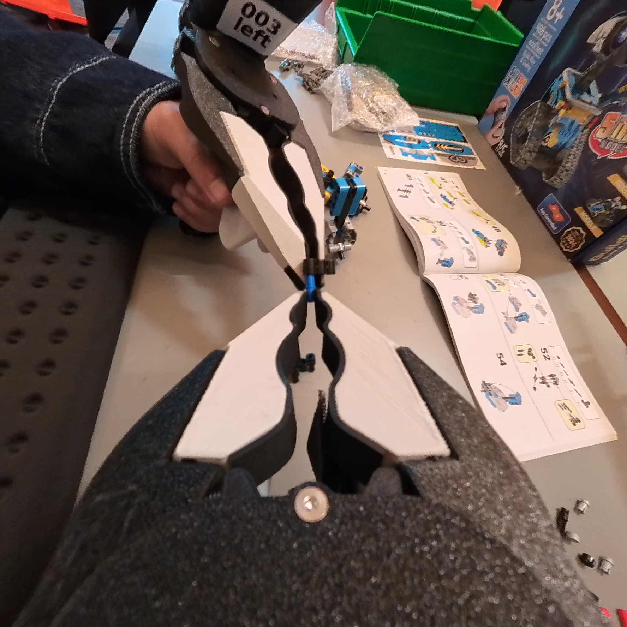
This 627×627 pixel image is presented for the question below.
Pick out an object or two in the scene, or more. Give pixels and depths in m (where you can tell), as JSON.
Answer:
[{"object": "blue pin", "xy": [309, 282]}, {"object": "open instruction booklet", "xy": [508, 332], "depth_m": 0.278}]

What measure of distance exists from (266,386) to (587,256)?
45.8 centimetres

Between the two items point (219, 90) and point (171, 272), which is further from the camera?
point (171, 272)

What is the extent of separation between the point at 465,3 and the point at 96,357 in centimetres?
83.1

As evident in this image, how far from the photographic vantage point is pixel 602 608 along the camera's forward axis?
178 mm

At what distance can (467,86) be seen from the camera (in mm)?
499

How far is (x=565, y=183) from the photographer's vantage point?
1.215ft

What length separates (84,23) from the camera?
168.4cm

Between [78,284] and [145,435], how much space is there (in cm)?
19.9

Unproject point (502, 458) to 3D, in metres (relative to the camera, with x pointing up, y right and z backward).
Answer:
(-0.032, 0.042, -0.061)

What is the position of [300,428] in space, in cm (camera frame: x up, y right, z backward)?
(-8.4, -1.0, -20.4)

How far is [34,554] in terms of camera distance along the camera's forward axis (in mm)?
137

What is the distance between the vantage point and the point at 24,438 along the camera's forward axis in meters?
0.15

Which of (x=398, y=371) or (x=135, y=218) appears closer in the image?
(x=398, y=371)

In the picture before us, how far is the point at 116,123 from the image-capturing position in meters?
0.19

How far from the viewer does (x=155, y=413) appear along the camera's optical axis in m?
0.07

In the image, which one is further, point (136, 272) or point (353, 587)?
point (136, 272)

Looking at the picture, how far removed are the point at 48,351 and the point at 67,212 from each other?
125 mm
